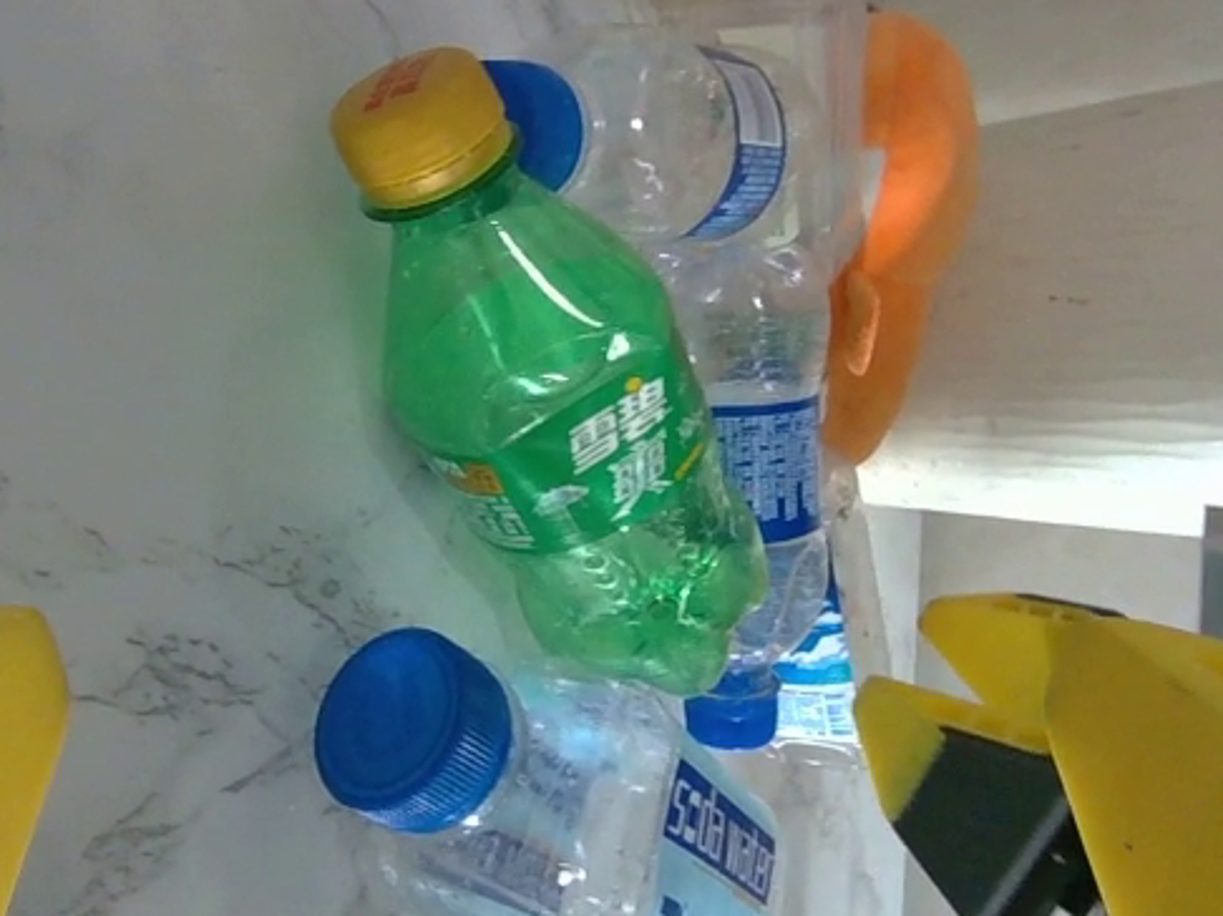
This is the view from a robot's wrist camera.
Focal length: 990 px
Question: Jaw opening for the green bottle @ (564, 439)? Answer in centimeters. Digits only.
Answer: 5.8

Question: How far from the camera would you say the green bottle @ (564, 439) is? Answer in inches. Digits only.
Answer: 7.4

